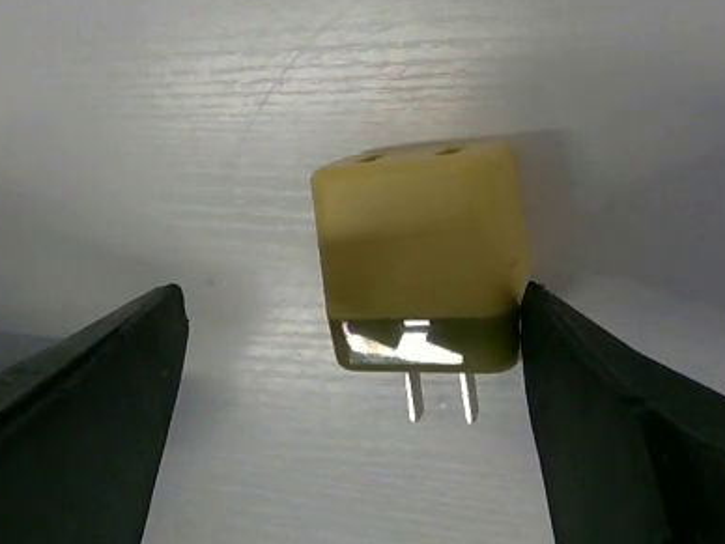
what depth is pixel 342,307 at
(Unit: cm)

Pixel 342,307 sits about 15.0 cm away.

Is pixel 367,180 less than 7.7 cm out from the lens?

Nope.

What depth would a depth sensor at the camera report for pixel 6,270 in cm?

It's roughly 23.2 cm from the lens.

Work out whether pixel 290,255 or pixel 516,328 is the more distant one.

Farther: pixel 290,255

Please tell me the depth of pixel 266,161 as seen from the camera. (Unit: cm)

18.5 cm.

